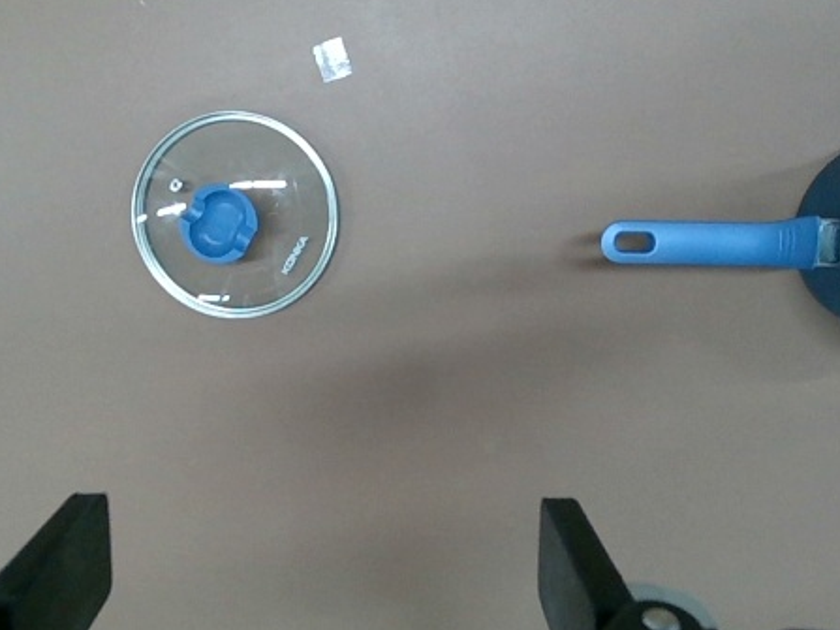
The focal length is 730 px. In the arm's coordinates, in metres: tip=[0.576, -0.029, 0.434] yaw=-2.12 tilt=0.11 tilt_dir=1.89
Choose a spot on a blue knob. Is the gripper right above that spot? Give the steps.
Blue knob: at (220, 226)
Where the gripper would land: (398, 220)
Offset right in the image ~ -0.134 m
Offset up in the image ~ 0.005 m
Image right, in the arm's axes = (cos(yaw), sin(yaw)) = (cos(-2.12), sin(-2.12)) = (-0.522, -0.853)
Image up, in the arm's axes = (-sin(yaw), cos(yaw)) = (0.853, -0.522)
Move = offset right * image right + offset up * image up = -0.134 * (-0.522, -0.853) + 0.005 * (0.853, -0.522) = (0.074, 0.112) m
New position = tip + move = (0.576, -0.029) + (0.074, 0.112) = (0.650, 0.083) m
Length of the move = sqrt(0.074**2 + 0.112**2) = 0.134 m
Lined up (within 0.02 m)? 0.134 >= 0.02, so no
